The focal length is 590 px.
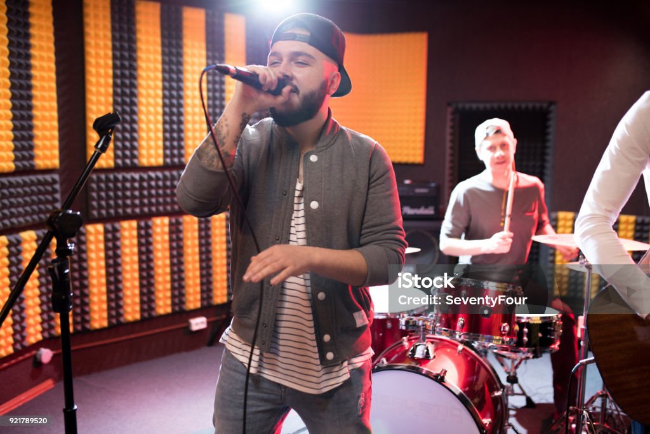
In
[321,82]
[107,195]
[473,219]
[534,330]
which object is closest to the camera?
[321,82]

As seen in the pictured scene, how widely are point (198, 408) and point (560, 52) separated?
4.32 meters

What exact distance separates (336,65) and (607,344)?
1.19 metres

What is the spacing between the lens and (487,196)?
11.7 feet

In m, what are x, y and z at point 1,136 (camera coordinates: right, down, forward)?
(-1.91, -0.47, 3.50)

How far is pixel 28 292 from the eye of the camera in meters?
3.75

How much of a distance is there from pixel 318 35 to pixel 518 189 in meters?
2.48

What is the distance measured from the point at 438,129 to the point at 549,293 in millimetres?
2928

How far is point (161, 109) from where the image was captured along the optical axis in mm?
4484

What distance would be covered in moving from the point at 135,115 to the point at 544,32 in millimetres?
3649

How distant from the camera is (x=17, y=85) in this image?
3619mm

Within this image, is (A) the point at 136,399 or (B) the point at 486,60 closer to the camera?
(A) the point at 136,399

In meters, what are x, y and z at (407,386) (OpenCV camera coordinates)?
(0.37, 0.76, 2.66)

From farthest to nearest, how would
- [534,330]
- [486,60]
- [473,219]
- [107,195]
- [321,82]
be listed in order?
1. [486,60]
2. [107,195]
3. [473,219]
4. [534,330]
5. [321,82]

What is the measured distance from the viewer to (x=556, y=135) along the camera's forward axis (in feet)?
18.2

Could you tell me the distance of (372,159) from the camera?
1.59m

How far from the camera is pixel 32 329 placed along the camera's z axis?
12.6 feet

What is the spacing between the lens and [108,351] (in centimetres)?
441

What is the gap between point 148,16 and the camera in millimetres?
4355

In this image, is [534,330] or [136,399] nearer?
[534,330]

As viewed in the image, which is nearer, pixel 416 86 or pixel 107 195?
pixel 107 195

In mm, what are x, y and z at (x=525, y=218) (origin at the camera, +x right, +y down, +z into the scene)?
(1224, 12, 3613)

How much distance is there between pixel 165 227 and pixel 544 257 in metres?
3.49
